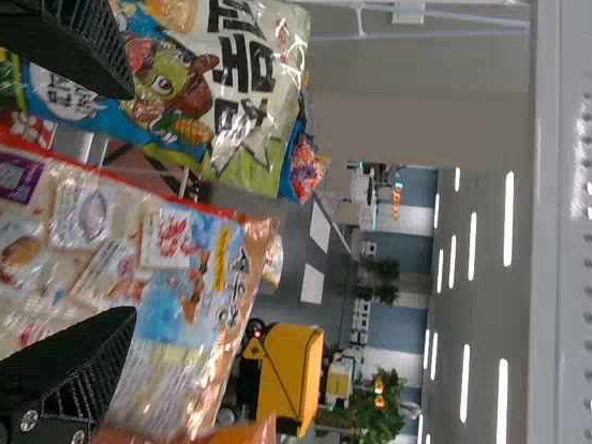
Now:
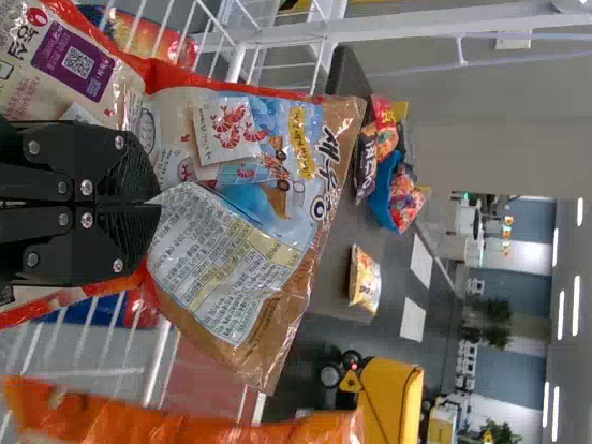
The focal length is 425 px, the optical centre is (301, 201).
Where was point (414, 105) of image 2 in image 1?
[315, 75]
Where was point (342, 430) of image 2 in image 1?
[253, 443]
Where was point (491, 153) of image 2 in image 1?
[386, 125]
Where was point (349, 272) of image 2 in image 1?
hidden
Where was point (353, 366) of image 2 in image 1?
[256, 333]
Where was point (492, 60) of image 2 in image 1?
[389, 34]
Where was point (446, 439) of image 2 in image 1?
[343, 390]
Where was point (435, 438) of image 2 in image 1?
[334, 390]
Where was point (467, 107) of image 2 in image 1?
[365, 79]
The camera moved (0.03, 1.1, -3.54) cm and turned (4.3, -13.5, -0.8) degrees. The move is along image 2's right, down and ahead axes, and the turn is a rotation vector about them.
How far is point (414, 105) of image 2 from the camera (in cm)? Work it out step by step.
Match in image 1: (315, 75)
Lens distortion: small
With the camera's turn undone = (315, 75) rotated by (-4.3, 13.5, 0.8) degrees = (418, 106)
Shift in x = 418 - 414 = 4 px, too small to triangulate
Estimated depth ≈ 162.7 cm
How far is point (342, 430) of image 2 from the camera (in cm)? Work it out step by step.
Match in image 1: (253, 443)
Lens distortion: small
With the camera's turn undone = (253, 443) rotated by (-4.3, 13.5, 0.8) degrees = (350, 487)
Shift in y = 487 - 430 = 57 px
Pixels from centre = 487 - 201 = 286 px
Depth = (focal length × move down - pixels from centre × move ahead) / shift = (425 × 1.1 - 286 × (-3.54)) / 57 = (467.5 - (-1012.44)) / 57 = 1479.94 / 57 = 26.0 cm
